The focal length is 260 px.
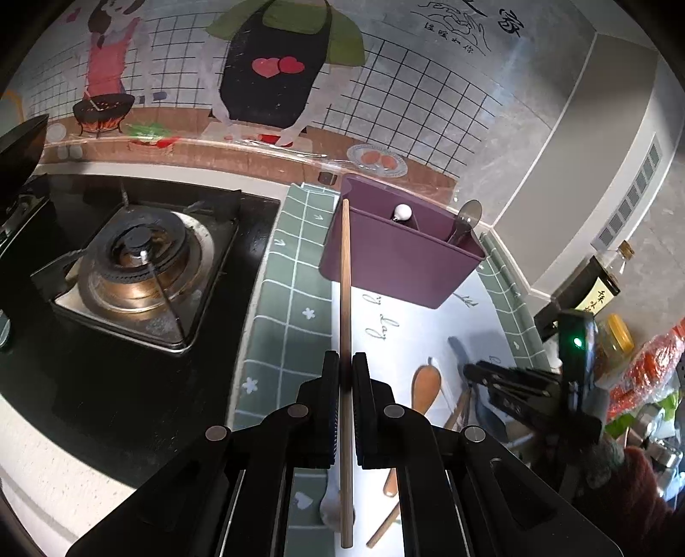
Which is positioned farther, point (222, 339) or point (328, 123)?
point (328, 123)

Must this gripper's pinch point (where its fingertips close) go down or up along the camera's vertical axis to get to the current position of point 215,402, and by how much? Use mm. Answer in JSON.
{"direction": "down", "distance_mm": 58}

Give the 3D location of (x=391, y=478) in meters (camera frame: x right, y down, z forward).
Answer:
(0.042, 0.166, 0.186)

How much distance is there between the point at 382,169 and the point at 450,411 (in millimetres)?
414

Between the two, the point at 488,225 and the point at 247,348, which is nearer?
the point at 247,348

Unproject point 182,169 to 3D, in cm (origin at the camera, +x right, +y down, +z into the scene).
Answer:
(-30.8, -23.0, 39.5)

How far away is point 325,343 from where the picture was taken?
266 millimetres

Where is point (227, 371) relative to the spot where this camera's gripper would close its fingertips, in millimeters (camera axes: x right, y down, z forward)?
(-101, 36, 76)

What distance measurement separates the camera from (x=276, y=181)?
0.45 meters

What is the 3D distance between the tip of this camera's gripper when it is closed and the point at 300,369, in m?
0.12

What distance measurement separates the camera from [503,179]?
0.45 m

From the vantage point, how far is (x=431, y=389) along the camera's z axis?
0.26 m

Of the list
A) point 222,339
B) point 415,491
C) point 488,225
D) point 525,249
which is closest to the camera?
point 415,491

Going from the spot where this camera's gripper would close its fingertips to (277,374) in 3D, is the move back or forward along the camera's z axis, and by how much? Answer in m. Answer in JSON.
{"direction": "forward", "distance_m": 0.092}

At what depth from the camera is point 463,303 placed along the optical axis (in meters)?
0.39

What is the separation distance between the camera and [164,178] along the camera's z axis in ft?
1.18

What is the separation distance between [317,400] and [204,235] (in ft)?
0.96

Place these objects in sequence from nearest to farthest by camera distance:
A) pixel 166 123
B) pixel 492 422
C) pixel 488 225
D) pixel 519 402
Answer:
1. pixel 519 402
2. pixel 492 422
3. pixel 166 123
4. pixel 488 225

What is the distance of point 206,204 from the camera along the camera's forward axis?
268 millimetres

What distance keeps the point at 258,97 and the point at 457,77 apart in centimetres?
34.1

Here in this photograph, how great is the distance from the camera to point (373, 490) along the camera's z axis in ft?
0.58

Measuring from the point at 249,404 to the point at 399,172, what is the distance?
45.1cm

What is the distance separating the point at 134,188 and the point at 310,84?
340 mm

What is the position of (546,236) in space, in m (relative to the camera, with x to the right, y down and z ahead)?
(0.387, -0.103, 0.388)

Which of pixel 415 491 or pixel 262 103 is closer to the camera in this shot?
pixel 415 491

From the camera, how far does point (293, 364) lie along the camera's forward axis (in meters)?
0.23

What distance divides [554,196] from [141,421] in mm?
679
